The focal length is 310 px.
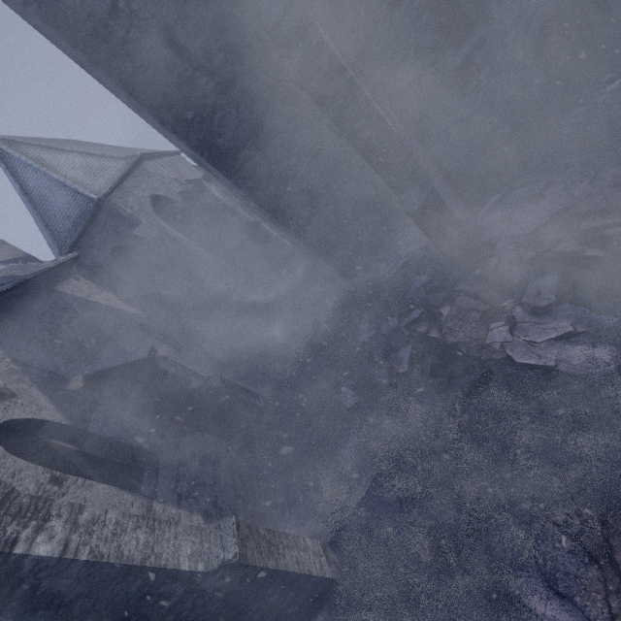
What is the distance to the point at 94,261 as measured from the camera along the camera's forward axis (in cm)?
1246

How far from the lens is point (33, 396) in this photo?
586 cm

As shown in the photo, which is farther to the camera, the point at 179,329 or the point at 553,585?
the point at 179,329

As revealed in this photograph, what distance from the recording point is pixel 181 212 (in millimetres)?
13859

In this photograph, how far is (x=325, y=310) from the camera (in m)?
9.41

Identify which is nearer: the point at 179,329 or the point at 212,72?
the point at 212,72

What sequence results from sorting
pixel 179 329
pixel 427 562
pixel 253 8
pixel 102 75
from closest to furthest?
pixel 427 562
pixel 253 8
pixel 102 75
pixel 179 329

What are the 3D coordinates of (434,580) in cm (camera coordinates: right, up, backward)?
(155, -339, -390)

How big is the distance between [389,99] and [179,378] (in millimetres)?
7455

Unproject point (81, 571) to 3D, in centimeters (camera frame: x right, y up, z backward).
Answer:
(-248, -284, -338)

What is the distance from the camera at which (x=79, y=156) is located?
12.6 meters

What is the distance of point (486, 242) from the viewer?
6.36 meters

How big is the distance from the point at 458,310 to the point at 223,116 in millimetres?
6549

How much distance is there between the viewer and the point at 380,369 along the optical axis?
6.49m

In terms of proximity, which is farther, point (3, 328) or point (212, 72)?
point (3, 328)

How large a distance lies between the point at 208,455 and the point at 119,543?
4051 millimetres

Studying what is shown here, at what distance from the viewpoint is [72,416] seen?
6.04 meters

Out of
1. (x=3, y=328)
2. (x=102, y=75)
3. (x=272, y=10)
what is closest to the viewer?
(x=272, y=10)

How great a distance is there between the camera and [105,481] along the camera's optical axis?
227 inches

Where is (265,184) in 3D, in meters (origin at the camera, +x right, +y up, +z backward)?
(-1.13, 3.15, -7.79)

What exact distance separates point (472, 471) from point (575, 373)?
1874 mm

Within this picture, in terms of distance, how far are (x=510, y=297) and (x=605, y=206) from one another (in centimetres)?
182

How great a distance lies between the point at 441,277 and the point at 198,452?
6.90 metres
